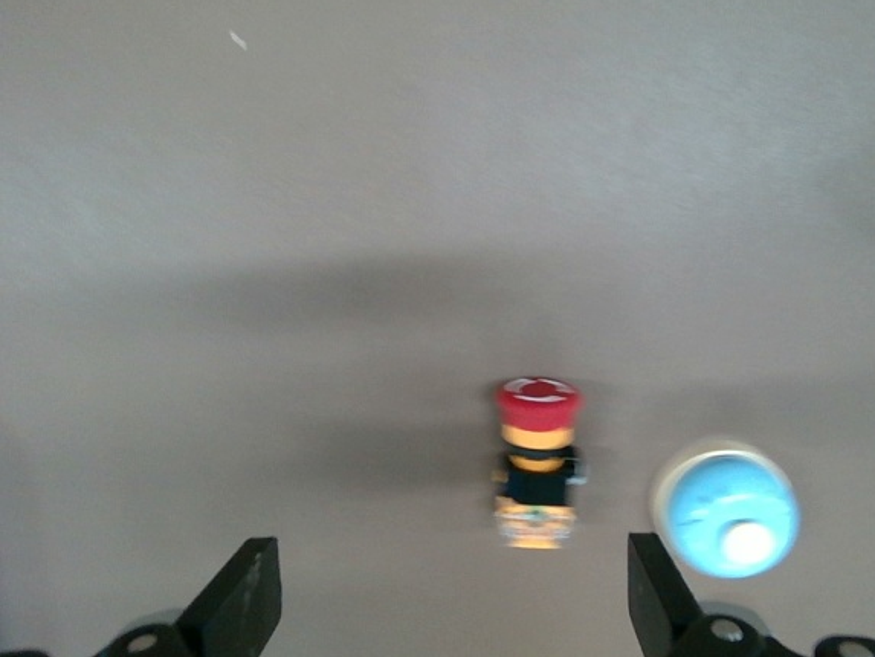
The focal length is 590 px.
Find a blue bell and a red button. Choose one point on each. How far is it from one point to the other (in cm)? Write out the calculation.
Blue bell: pixel (729, 512), depth ≈ 26.5 cm
Red button: pixel (538, 462), depth ≈ 27.5 cm
Difference in the image plane ≈ 8.8 cm
Depth difference = 27.5 - 26.5 = 1.0 cm
Total distance = √(difference in the image plane² + depth difference²) = √(8.8² + 1.0²) = 8.9 cm
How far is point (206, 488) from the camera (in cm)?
31.4
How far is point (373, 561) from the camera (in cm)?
31.8
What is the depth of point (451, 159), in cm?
27.5
